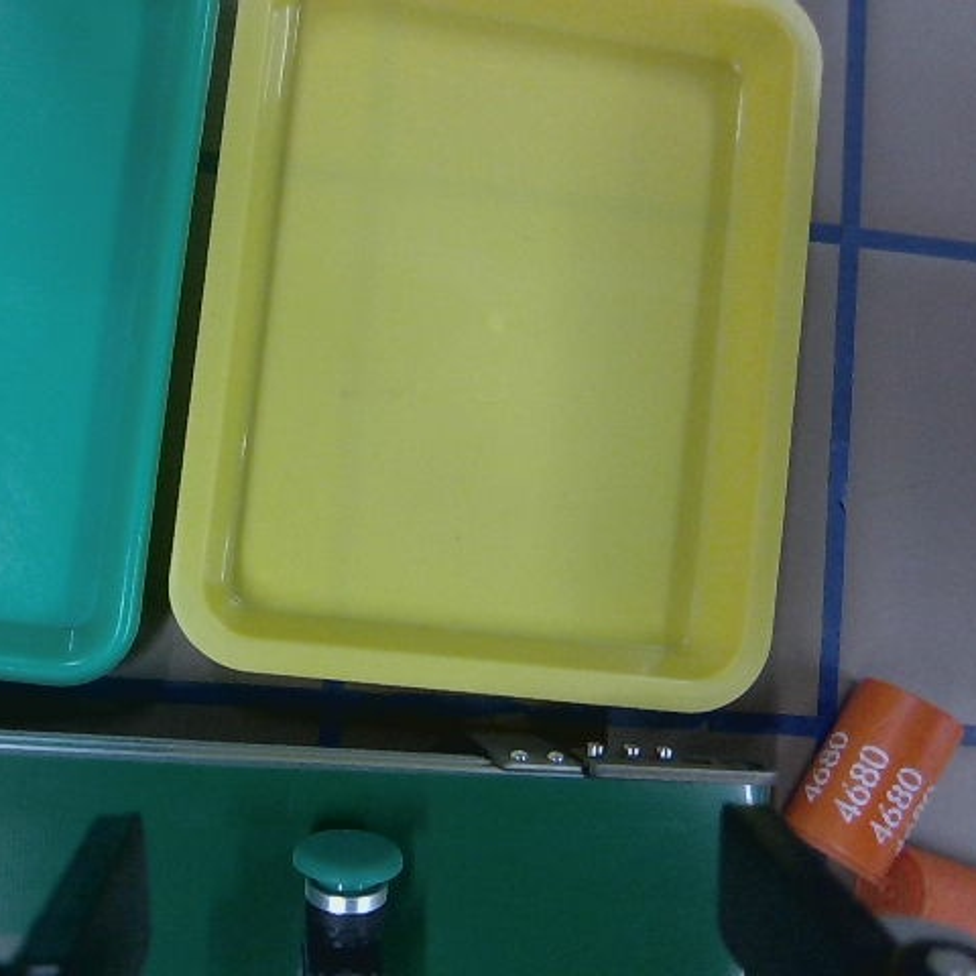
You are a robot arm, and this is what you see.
Q1. what's the in-plane offset to the yellow tray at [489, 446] from the tool tip's line
A rough figure will do.
A1. Right: 5 centimetres, up: 5 centimetres

Q2. Is the gripper to the left of the orange cylinder at [861, 798] in the image? True or false?
A2. True

Q3. Along the direction of approach, how far does the orange cylinder at [861, 798] lie ahead of the tips? A rough figure will do.
A3. 25 centimetres

